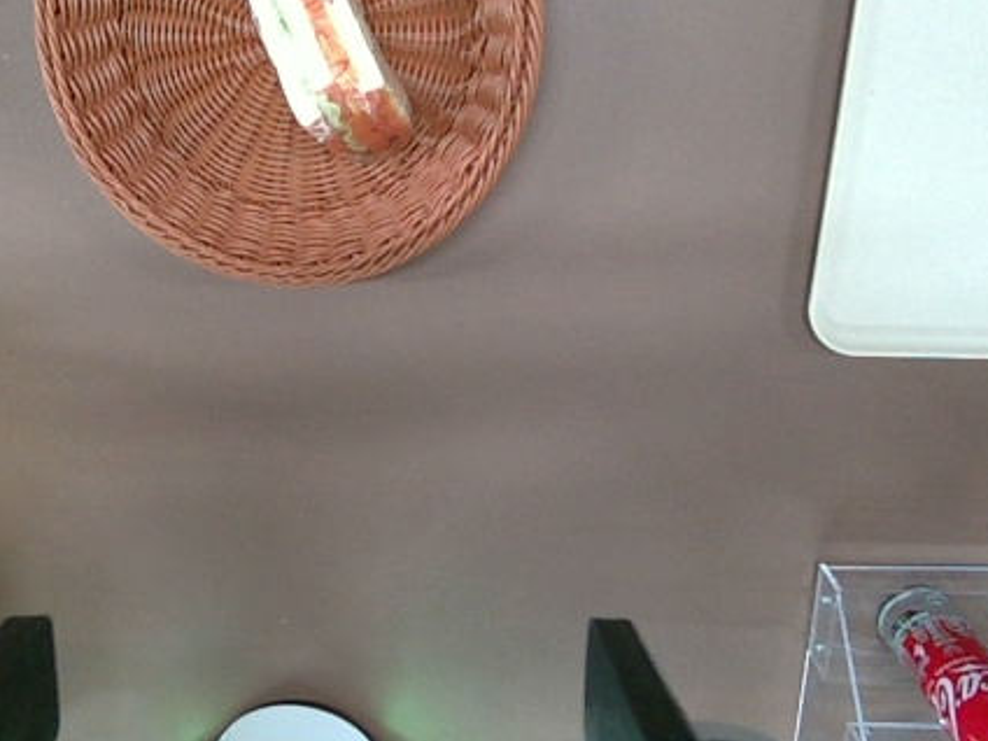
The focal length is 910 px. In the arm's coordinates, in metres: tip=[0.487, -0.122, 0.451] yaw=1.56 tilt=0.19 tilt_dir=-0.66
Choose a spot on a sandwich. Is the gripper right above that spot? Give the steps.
Sandwich: pixel (346, 96)
Where the gripper would land: (446, 224)
Offset right in the image ≈ -0.048 m
Offset up in the image ≈ 0.077 m
Image right, in the arm's axes = (cos(yaw), sin(yaw)) = (cos(1.56), sin(1.56)) = (0.011, 1.000)
Image up, in the arm's axes = (-sin(yaw), cos(yaw)) = (-1.000, 0.011)
Move = offset right × image right + offset up × image up = -0.048 × (0.011, 1.000) + 0.077 × (-1.000, 0.011) = (-0.078, -0.047) m
Goal = tip + move = (0.487, -0.122) + (-0.078, -0.047) = (0.409, -0.169) m
Distance to move = √((-0.078)² + (-0.047)²) = 0.091 m
Lined up (within 0.02 m)? 0.091 ≥ 0.02, so no
